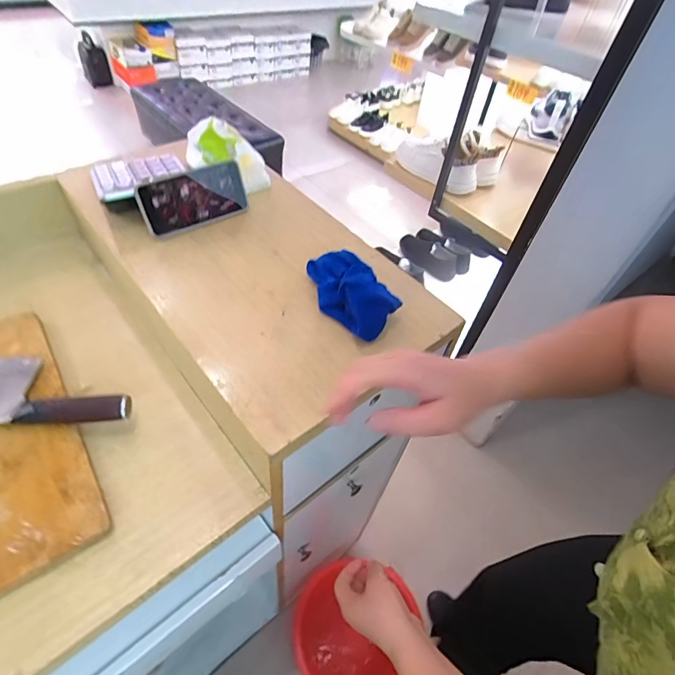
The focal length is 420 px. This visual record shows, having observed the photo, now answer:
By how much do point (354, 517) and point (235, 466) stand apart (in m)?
0.703

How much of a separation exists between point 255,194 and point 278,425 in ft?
1.299

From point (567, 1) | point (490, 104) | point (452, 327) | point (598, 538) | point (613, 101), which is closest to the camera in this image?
point (452, 327)

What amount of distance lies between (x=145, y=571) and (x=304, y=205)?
0.510 meters

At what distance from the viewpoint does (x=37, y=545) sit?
38.9cm

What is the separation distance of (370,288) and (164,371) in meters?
0.292

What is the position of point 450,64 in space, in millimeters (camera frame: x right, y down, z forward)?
(597, -1448, 2207)

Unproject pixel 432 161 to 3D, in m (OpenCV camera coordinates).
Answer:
(0.276, -0.511, 1.207)

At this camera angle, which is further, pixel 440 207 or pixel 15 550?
pixel 440 207

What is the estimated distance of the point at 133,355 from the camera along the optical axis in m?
0.555

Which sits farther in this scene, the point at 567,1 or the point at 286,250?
the point at 567,1

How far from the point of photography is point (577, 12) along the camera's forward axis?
3.096 ft

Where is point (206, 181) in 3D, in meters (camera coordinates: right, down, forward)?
(-0.182, -0.216, 0.576)

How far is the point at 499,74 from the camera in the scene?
1.981 meters

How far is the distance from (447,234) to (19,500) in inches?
64.37

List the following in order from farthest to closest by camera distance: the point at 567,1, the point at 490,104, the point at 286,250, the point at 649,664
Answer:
1. the point at 490,104
2. the point at 567,1
3. the point at 286,250
4. the point at 649,664

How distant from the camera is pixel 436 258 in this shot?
62.32 inches

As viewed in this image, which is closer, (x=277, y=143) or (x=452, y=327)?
(x=452, y=327)

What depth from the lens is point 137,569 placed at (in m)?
0.400

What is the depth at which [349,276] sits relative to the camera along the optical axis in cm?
49.7

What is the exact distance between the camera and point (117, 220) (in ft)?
1.898

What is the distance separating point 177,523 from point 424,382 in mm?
305

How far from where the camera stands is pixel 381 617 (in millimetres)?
444
